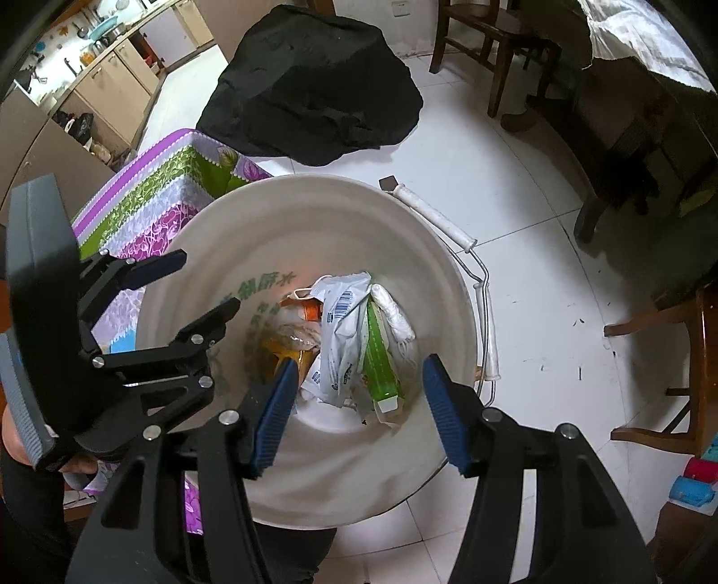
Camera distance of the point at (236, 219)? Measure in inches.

8.0

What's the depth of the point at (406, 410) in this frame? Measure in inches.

9.8

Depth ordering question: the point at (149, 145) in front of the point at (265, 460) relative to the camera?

no

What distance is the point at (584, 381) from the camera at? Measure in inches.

23.4

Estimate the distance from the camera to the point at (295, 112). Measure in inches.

28.9

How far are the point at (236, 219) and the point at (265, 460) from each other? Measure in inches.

7.5

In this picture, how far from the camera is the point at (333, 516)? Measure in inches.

5.0

